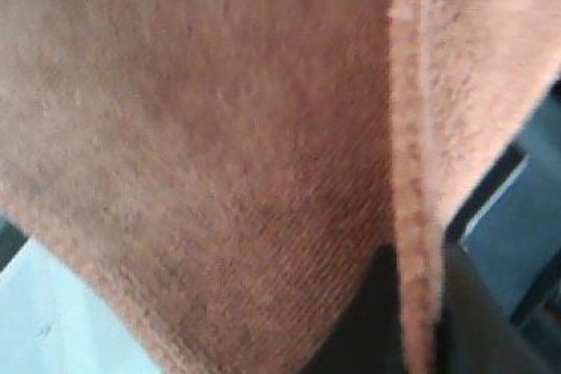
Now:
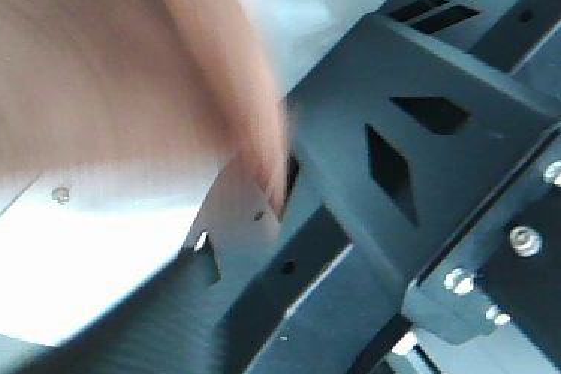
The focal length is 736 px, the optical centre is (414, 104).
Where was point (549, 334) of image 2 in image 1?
out of view
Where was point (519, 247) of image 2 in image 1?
out of view
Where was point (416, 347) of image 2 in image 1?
out of view
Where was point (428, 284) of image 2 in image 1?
out of view
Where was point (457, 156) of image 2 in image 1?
out of view
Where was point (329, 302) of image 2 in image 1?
[507, 221]
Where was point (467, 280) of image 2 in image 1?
out of view
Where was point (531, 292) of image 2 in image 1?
out of view
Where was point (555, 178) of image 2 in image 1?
out of view
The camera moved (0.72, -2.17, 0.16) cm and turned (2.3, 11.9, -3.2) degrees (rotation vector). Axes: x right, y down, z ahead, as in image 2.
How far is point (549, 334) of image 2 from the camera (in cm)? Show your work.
Same point in image 1: out of view, so can't triangulate
Depth ~ 23.7 cm
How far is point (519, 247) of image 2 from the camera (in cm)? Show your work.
Same point in image 1: out of view, so can't triangulate
Depth ~ 24.7 cm
